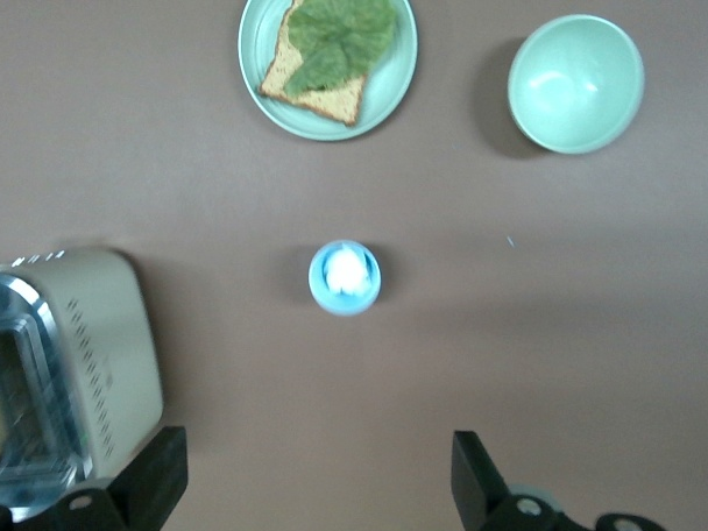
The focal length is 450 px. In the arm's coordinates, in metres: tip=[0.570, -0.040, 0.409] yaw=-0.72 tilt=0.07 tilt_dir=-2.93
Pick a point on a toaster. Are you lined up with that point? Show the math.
Toaster: at (59, 373)
Going straight down, the gripper lands at: (354, 288)
Offset right in the picture ≈ -0.271 m
Offset up in the picture ≈ -0.054 m
Picture right, in the arm's axes = (cos(yaw), sin(yaw)) = (cos(-0.72), sin(-0.72)) = (0.752, -0.659)
Picture up, in the arm's axes = (-sin(yaw), cos(yaw)) = (0.659, 0.752)
Move = offset right · picture right + offset up · picture up = -0.271 · (0.752, -0.659) + (-0.054) · (0.659, 0.752) = (-0.239, 0.138) m
New position = tip + move = (0.570, -0.040) + (-0.239, 0.138) = (0.331, 0.098) m
Length of the move = √((-0.239)² + 0.138²) = 0.276 m
Lined up (within 0.02 m)? 0.276 ≥ 0.02, so no
